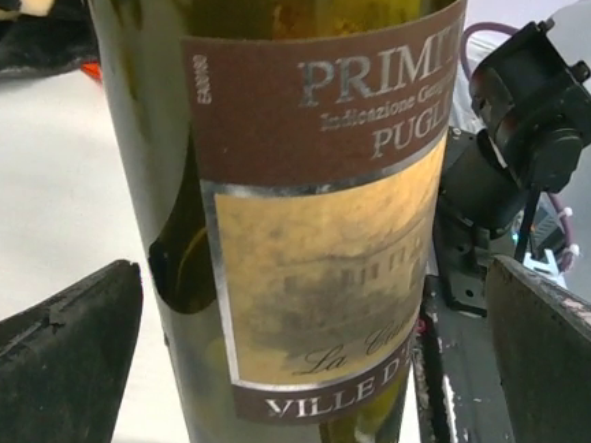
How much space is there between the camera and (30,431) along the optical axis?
0.309 ft

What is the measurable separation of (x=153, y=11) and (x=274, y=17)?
1.8cm

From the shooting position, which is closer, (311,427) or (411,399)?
(311,427)

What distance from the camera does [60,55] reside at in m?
0.409

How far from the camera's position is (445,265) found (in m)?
0.421

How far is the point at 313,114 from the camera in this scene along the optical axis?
91 millimetres

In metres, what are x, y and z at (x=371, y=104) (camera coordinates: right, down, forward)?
(0.012, -0.018, 0.092)

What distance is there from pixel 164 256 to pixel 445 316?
0.313m

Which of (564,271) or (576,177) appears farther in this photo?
(576,177)

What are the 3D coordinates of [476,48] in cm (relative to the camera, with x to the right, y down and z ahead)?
(21.3, -20.2, 67.4)

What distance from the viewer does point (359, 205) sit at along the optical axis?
0.103 metres

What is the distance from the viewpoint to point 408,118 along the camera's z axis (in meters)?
0.098

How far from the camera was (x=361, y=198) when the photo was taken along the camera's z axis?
0.103 m

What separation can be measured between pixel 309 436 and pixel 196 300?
0.156ft

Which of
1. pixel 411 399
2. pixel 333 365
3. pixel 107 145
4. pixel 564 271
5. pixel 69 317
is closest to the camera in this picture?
pixel 69 317

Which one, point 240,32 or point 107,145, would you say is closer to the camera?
point 240,32

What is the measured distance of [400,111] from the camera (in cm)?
9.5

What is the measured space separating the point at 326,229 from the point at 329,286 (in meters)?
0.014

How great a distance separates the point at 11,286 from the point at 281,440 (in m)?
0.219

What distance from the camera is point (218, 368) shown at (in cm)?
13.1

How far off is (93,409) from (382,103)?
3.20 inches

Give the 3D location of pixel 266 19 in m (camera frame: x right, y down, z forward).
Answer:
(-0.004, -0.028, 0.082)

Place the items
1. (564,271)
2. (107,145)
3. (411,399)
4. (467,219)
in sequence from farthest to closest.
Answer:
1. (564,271)
2. (467,219)
3. (107,145)
4. (411,399)
